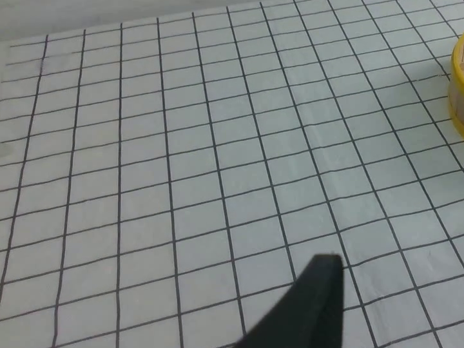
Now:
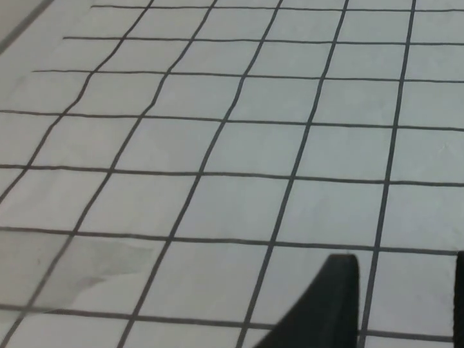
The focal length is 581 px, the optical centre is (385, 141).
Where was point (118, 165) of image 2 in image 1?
out of view
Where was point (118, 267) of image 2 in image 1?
out of view
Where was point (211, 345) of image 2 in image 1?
out of view
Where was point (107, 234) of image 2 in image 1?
out of view
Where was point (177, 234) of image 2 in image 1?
out of view
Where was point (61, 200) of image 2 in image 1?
out of view
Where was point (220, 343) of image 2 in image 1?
out of view
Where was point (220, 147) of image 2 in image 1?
out of view
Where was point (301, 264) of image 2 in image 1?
out of view
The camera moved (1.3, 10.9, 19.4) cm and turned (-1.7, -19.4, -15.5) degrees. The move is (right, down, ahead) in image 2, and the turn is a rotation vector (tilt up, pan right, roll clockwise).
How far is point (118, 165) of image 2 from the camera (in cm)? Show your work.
In image 1: out of view, so can't triangulate
Estimated depth ≈ 29.4 cm
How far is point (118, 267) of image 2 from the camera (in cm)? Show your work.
In image 1: out of view, so can't triangulate
Estimated depth ≈ 24.9 cm
